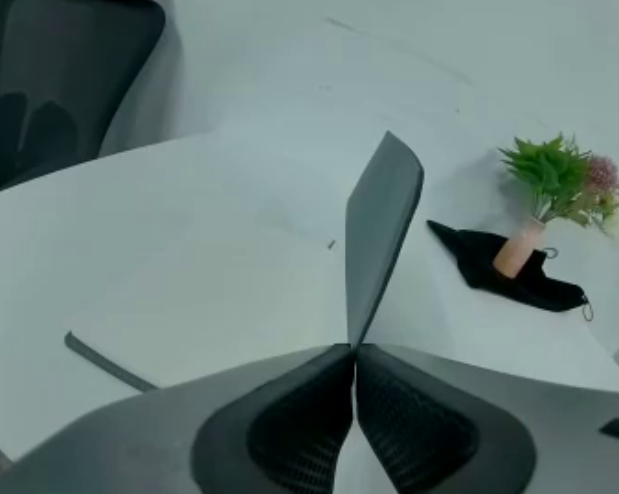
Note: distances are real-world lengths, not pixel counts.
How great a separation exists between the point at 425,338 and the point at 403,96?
0.453 meters

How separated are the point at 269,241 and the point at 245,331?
0.126m

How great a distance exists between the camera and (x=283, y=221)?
36.4 cm

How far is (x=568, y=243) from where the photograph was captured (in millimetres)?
538

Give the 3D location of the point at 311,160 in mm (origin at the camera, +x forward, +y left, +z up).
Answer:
(578, -2, 185)

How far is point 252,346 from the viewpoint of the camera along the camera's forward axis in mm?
204

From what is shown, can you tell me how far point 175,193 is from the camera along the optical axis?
13.01 inches

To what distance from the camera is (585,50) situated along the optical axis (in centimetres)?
32.8

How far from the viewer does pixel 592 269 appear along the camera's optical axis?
0.552 m

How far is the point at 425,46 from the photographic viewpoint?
0.424 m

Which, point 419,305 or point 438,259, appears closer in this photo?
point 419,305

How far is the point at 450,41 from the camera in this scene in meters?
0.407

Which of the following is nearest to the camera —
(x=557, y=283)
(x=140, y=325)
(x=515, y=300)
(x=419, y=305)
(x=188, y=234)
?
(x=140, y=325)

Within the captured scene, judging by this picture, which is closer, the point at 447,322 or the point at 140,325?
the point at 140,325

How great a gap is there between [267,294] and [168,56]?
618 millimetres

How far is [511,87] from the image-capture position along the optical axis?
41.7 centimetres

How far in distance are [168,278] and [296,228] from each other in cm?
17.4

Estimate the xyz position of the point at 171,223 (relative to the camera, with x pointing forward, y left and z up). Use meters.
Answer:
(0.283, 0.146, 0.023)

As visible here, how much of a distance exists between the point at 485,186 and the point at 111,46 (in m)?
0.881

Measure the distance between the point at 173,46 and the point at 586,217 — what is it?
949 millimetres

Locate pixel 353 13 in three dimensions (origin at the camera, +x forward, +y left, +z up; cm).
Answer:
(42.2, -7.4, 44.9)

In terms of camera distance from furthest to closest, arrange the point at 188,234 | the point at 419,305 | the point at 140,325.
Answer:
the point at 419,305
the point at 188,234
the point at 140,325

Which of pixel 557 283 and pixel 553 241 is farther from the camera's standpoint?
pixel 553 241
